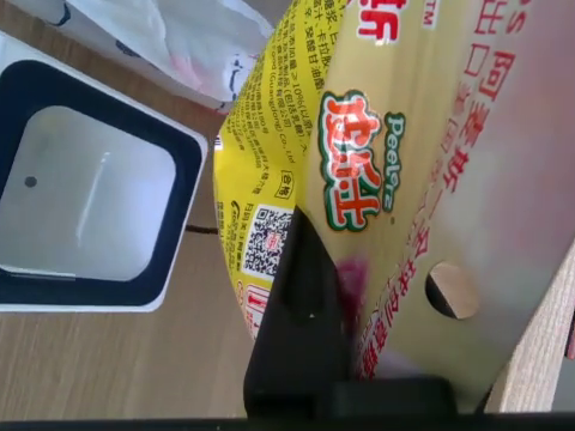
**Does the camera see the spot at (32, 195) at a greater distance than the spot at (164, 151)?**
no

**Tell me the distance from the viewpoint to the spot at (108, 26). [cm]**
about 14.6 cm

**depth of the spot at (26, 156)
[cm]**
about 13.1 cm

